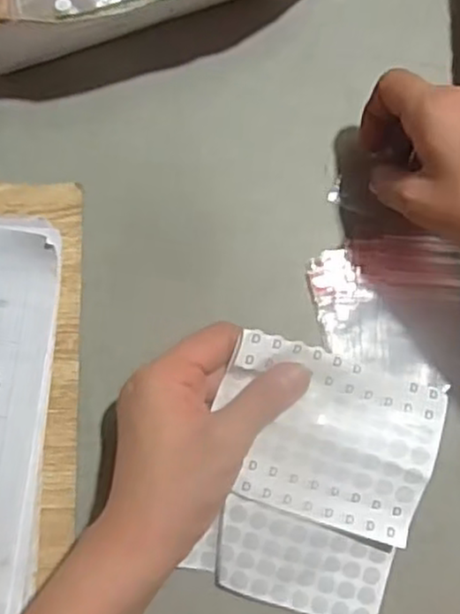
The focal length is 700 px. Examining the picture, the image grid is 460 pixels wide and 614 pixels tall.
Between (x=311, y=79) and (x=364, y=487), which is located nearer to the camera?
(x=364, y=487)

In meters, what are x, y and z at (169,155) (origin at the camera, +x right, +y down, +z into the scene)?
(-0.037, -0.094, 0.428)

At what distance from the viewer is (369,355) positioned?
0.409 meters

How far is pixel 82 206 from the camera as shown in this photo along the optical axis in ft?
1.391

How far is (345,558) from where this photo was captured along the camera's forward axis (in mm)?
401

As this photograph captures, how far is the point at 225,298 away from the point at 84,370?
3.80 inches

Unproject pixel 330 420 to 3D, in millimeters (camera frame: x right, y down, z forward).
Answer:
(56, 63, 390)

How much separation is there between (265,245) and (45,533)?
0.700ft

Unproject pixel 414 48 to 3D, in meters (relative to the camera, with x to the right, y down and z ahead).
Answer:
(0.118, -0.166, 0.443)

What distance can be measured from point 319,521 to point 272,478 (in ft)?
0.115

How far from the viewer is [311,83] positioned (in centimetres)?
43.6

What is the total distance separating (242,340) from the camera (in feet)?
1.219

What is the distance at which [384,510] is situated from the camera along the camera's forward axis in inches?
15.43

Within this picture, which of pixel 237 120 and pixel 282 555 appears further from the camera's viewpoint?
pixel 237 120

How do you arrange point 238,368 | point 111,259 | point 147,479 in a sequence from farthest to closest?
1. point 111,259
2. point 238,368
3. point 147,479

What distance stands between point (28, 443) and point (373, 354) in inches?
8.04

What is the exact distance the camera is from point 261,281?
0.438m

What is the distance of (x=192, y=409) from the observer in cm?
35.0

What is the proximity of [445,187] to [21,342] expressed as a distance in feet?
0.807

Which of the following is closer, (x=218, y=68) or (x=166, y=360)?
(x=166, y=360)

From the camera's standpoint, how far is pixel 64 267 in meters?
0.414

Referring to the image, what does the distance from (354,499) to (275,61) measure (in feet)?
0.877

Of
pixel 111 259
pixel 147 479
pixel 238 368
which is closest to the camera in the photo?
pixel 147 479
